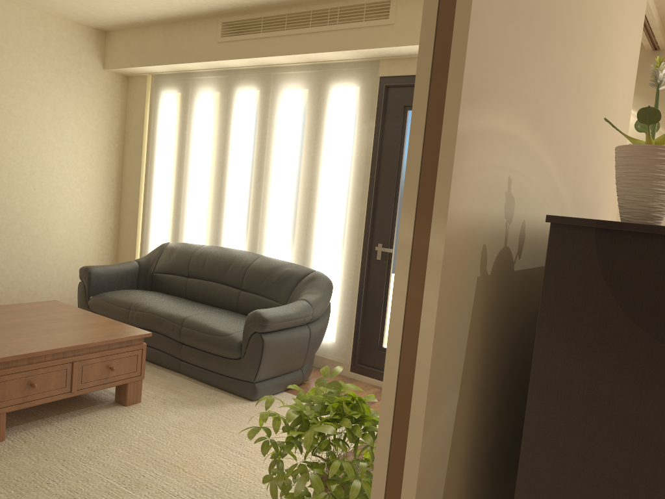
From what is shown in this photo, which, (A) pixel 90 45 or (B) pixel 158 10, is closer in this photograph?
(B) pixel 158 10

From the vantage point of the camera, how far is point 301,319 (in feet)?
14.0

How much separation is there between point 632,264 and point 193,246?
4.65 m

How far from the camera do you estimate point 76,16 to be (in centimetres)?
568

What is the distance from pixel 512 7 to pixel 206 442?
285 cm

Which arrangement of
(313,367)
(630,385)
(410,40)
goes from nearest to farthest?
(630,385) → (410,40) → (313,367)

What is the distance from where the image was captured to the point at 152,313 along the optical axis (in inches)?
182

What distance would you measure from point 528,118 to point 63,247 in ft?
18.7

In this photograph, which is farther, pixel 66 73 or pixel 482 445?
pixel 66 73

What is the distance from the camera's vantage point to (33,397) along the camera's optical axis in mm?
3221

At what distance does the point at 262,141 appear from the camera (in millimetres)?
5300

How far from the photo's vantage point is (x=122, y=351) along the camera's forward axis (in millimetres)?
3656

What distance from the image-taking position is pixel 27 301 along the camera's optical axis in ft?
19.3

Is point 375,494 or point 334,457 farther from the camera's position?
point 334,457

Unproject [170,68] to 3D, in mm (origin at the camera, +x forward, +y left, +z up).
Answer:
(5780, 1626, 1815)

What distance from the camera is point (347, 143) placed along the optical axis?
4.76 meters

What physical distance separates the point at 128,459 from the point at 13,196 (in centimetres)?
367

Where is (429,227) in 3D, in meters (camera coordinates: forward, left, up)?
(1.22, -0.21, 0.05)

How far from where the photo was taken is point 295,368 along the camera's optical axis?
4.37 meters

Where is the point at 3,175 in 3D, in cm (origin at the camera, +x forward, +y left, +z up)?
(553, 316, 71)

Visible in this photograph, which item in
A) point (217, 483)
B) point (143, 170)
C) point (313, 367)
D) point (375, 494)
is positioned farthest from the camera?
point (143, 170)

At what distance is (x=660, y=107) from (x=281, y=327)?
2.80 meters

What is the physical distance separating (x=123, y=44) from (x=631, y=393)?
19.9 feet
